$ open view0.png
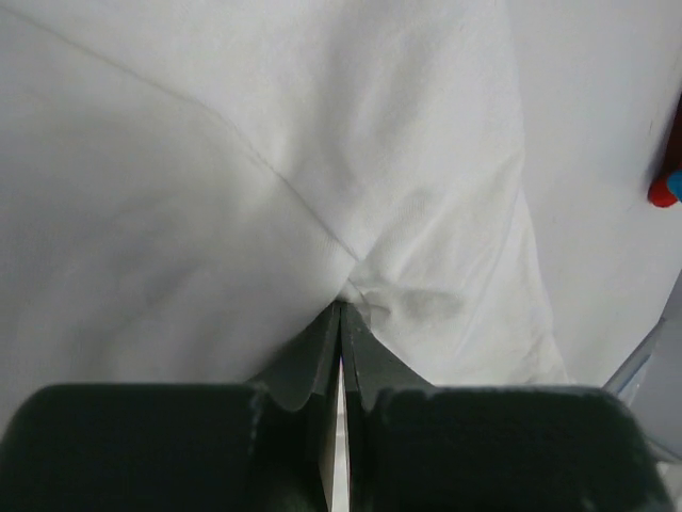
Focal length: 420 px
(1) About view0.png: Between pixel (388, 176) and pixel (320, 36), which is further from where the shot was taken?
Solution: Pixel (388, 176)
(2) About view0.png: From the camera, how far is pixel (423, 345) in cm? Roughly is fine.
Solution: About 18 centimeters
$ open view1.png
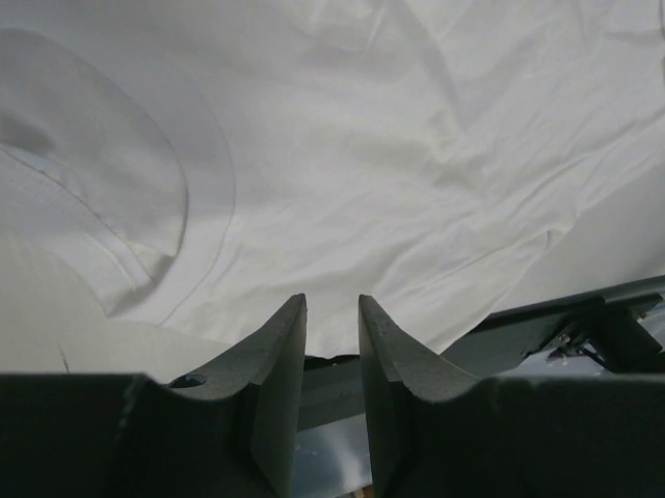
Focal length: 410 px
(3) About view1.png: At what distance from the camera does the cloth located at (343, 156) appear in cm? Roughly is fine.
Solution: About 18 centimeters
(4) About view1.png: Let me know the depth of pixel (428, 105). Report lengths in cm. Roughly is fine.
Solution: About 18 centimeters
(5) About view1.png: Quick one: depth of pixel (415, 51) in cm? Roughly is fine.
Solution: About 15 centimeters
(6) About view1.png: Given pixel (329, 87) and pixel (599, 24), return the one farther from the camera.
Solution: Pixel (599, 24)
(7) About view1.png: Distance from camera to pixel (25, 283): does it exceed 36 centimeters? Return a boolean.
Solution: False
